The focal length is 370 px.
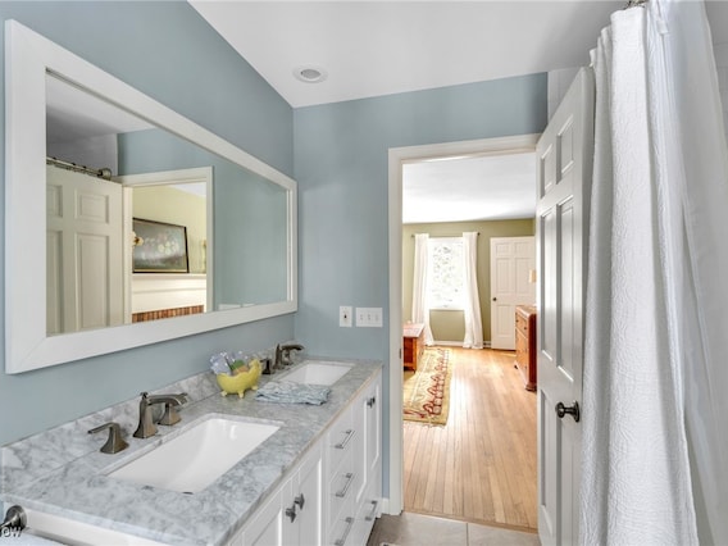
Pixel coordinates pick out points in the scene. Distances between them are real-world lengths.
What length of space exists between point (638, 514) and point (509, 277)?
6140mm

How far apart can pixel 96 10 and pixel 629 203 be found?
5.22 feet

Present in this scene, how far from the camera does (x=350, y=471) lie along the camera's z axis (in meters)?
1.56

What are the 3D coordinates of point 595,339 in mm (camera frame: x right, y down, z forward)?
(665, 190, 1079)

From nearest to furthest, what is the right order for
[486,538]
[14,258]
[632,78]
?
[14,258] → [632,78] → [486,538]

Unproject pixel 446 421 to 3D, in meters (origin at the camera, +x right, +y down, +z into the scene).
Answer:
(0.77, 1.38, 3.48)

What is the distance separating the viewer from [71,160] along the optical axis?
3.30ft

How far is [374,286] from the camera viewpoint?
7.08 ft

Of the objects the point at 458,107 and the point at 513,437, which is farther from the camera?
the point at 513,437

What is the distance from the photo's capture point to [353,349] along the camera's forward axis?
219cm

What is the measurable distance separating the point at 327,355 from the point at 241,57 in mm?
1624

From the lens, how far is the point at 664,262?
953mm

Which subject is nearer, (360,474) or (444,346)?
(360,474)

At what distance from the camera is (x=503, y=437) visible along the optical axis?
10.3ft

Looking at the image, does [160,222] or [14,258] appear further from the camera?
[160,222]

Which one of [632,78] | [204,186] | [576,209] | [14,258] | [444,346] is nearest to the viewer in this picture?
[14,258]

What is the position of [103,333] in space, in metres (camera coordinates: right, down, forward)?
(-0.75, 0.17, 1.06)

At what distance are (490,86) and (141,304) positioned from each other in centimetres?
193

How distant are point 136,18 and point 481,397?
4.22 meters

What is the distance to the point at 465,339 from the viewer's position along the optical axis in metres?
6.99

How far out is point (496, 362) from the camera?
19.2ft

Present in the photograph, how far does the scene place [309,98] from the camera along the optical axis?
2157 millimetres

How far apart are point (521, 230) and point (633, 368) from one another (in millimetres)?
6250
